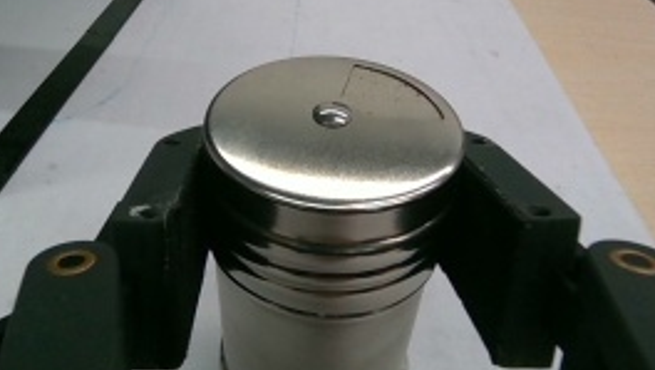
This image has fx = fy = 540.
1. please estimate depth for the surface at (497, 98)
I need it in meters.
Roughly 0.241 m.
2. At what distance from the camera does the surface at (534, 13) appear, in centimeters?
Roughly 36.1 cm.
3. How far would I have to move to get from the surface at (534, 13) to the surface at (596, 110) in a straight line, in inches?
Roughly 4.4 in.
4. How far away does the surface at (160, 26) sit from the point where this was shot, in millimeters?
Roughly 267 mm.
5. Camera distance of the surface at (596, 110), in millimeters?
Roughly 278 mm.
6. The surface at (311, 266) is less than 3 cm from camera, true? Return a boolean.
False
